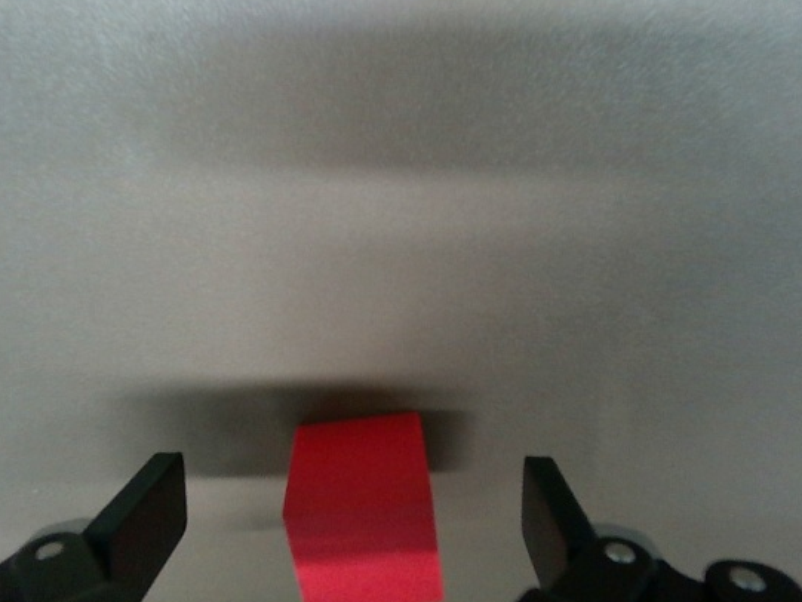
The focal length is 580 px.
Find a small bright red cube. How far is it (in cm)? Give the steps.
Pixel: (360, 530)
Edges: (285, 524), (432, 507)
Apparent size = √((432 − 285)² + (524 − 507)²) = 148 px
Physical size ≈ 3.5 cm
Depth = focal length × physical size / apparent size = 580 × 3.5 / 148 = 13.7 cm
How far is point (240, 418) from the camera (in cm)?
16.5
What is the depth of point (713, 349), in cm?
16.0
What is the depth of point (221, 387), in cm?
16.1
